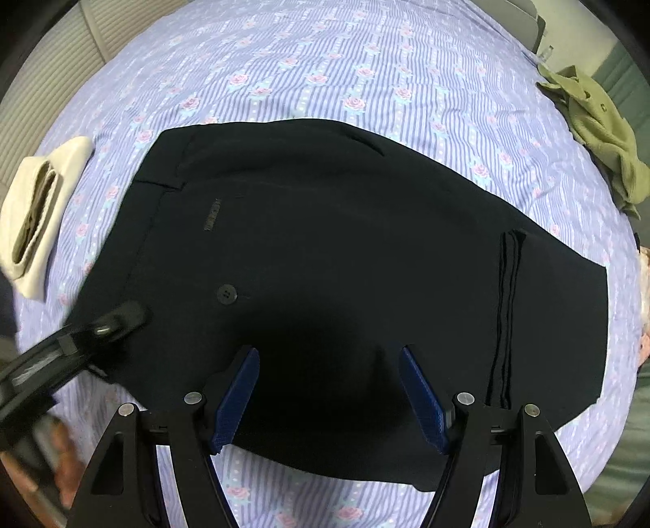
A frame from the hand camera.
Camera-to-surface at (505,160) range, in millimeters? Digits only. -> 232
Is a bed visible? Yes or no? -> Yes
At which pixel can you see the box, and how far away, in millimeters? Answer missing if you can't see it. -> missing
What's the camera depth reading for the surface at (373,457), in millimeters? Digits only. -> 140
